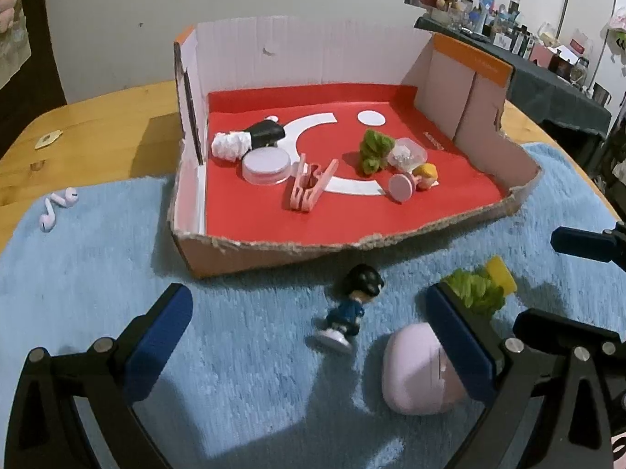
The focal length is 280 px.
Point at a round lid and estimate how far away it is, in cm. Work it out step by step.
Pixel: (266, 166)
Endpoints: (241, 168), (291, 164)
Apparent size = √((291 − 241)² + (168 − 164)²) = 50 px
True size ≈ 4.0 cm
Depth = focal length × true size ÷ apparent size = 280 × 4.0 ÷ 50 = 22.4 cm
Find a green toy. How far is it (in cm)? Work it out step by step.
Pixel: (372, 150)
Endpoints: (359, 148), (387, 159)
Apparent size = √((387 − 359)² + (159 − 148)²) = 30 px
True size ≈ 2.5 cm
Depth = focal length × true size ÷ apparent size = 280 × 2.5 ÷ 30 = 23.3 cm
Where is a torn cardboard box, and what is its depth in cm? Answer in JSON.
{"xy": [262, 253], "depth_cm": 13.3}
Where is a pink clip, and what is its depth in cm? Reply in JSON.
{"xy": [308, 189], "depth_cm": 19.4}
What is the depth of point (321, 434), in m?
0.105
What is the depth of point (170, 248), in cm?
17.3
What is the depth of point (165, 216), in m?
0.190
